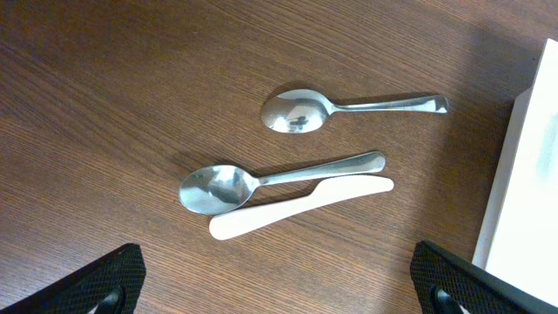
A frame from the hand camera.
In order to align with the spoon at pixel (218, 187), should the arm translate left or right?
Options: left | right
left
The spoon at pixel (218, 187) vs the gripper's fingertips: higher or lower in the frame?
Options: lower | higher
higher
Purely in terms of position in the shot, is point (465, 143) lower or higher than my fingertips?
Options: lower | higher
higher
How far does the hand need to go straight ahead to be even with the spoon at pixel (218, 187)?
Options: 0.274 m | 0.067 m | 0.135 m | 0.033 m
0.135 m
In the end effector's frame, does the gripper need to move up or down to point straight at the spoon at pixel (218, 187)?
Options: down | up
down
